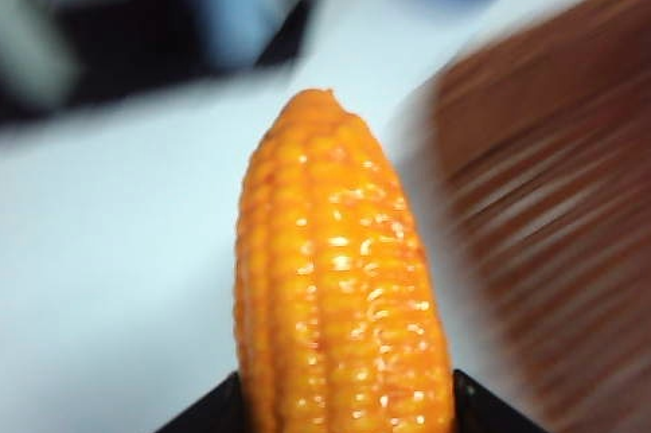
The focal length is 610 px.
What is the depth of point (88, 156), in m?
0.45
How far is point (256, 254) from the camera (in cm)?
11.5
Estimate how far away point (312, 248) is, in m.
0.11
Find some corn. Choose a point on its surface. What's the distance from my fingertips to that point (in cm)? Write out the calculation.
Where the fingertips would meet: pixel (348, 391), depth ~ 13.3 cm
Corn: pixel (342, 375), depth ~ 10.6 cm
Forward = object depth - fingertip depth = 10.6 - 13.3 = -2.7 cm
Right of the fingertips ~ -0.1 cm
Down from the fingertips ~ -0.8 cm
Distance = sqrt(forward**2 + right**2 + down**2) = sqrt((-2.7)**2 + (-0.1)**2 + (-0.8)**2) = 2.8 cm
